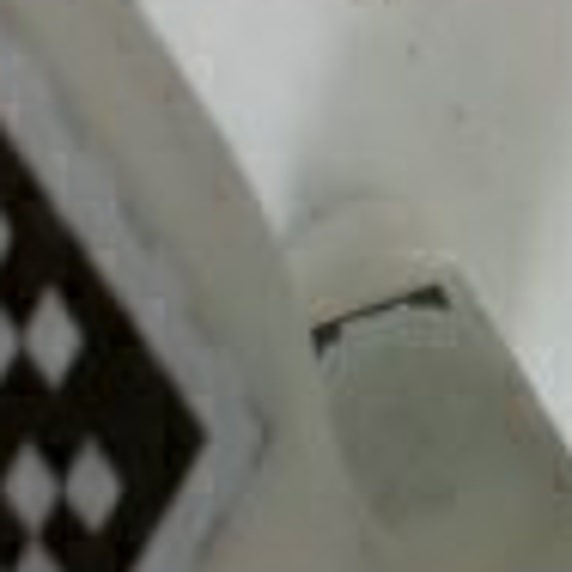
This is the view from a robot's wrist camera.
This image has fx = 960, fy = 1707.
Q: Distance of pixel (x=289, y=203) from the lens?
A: 16.7 centimeters
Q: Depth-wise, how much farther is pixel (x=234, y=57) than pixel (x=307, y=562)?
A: 10.3 centimeters
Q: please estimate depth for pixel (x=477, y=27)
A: 16.4 centimeters
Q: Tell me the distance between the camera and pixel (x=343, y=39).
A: 16.4 centimeters
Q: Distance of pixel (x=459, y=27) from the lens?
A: 16.4 centimeters
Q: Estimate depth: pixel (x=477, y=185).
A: 16.7 centimeters
